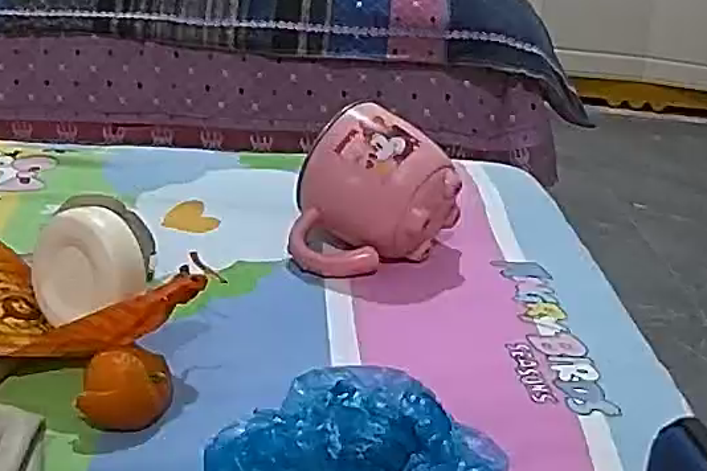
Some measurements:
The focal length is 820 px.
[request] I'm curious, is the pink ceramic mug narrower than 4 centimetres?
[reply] Nope
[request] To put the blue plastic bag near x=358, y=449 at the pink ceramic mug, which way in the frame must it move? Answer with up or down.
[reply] Up
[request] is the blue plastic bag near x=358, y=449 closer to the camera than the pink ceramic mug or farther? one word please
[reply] Closer
